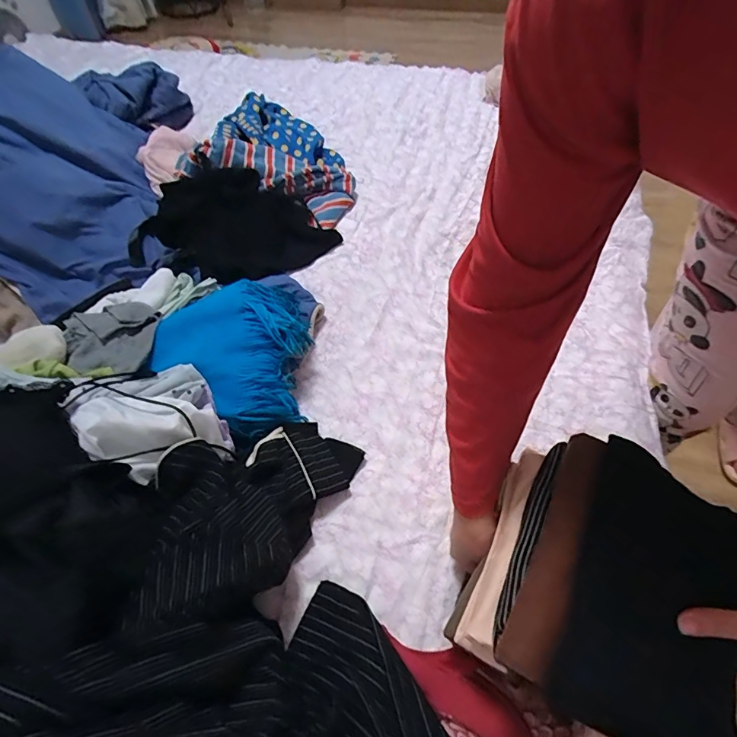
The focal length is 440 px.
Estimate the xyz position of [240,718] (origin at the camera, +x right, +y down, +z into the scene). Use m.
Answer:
(-0.105, 0.286, 0.358)

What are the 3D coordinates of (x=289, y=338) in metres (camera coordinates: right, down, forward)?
(-0.111, -0.042, 0.617)

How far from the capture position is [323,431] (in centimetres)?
62.4

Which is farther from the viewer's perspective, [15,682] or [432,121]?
[432,121]

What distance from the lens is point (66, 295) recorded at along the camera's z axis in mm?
709

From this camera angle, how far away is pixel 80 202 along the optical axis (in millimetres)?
756

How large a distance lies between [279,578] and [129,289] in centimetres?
52.9

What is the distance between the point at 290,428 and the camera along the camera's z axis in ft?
1.978

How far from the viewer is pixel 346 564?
1.697 feet

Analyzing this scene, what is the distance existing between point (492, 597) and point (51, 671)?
0.354 metres

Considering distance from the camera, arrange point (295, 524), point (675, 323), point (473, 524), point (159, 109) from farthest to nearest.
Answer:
1. point (159, 109)
2. point (675, 323)
3. point (295, 524)
4. point (473, 524)

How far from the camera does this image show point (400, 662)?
431mm

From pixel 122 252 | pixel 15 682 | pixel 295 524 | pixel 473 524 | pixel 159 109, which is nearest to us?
pixel 15 682

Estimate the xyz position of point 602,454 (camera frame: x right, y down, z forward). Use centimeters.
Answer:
(21.1, 7.8, 39.5)

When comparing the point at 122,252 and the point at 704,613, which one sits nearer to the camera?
the point at 704,613

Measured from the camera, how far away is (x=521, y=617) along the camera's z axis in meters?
0.348

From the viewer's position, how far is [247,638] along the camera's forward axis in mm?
401

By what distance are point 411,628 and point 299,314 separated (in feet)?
1.462

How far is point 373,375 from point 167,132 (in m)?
0.678

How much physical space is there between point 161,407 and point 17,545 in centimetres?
17.2

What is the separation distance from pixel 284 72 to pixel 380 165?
56.3 centimetres

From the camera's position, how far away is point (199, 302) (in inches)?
23.32

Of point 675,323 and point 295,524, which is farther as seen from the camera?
point 675,323
